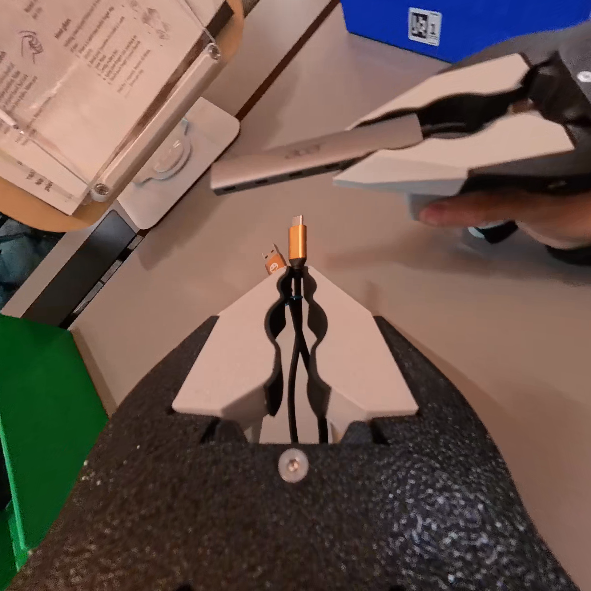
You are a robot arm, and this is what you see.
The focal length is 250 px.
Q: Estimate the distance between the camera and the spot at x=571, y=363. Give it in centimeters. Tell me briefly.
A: Depth: 18.3 centimetres.
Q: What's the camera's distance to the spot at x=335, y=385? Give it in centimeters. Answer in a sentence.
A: It's roughly 7.0 centimetres from the lens.
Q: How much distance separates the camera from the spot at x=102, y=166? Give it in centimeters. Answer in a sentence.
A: It's 25.5 centimetres away.
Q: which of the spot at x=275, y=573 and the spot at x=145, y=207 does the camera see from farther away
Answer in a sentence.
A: The spot at x=145, y=207 is more distant.
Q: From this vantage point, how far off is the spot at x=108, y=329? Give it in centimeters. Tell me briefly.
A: 35.2 centimetres or so.
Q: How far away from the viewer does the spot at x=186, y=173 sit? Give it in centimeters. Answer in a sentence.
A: It's roughly 38.3 centimetres from the lens.
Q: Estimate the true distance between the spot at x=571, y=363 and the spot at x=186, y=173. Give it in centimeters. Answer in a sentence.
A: I'd say 48.4 centimetres.
